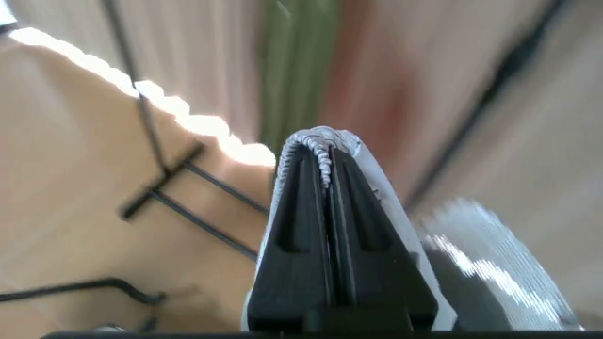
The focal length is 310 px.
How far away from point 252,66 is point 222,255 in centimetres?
54.3

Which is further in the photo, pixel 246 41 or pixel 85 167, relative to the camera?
pixel 85 167

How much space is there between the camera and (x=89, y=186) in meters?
0.967

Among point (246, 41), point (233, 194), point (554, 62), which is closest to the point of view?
point (554, 62)

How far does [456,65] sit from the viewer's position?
584 mm

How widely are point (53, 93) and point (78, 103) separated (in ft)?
0.392

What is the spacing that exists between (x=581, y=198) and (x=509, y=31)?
1.538ft

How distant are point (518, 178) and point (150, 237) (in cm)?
99.7

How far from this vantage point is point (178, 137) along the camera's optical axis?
1114 mm

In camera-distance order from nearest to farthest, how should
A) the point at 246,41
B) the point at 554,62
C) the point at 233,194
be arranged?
the point at 554,62 → the point at 246,41 → the point at 233,194

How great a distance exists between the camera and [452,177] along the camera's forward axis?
0.782 m

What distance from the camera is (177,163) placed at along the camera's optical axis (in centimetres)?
105.4

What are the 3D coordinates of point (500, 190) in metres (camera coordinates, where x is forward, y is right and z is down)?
(0.759, 0.505, 0.054)

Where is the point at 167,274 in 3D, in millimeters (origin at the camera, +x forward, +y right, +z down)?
(860, -373, 298)

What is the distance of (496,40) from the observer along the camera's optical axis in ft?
1.713

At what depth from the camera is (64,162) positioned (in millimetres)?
1010

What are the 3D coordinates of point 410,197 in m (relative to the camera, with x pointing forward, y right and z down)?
(0.880, 0.320, 0.081)

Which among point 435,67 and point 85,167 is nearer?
point 435,67

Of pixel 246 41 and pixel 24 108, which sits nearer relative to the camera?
pixel 246 41

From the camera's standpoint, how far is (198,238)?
3.012 ft

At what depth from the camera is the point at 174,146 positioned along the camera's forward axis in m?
1.090

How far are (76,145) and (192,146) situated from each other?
39.4 centimetres

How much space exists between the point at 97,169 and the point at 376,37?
95.5 centimetres
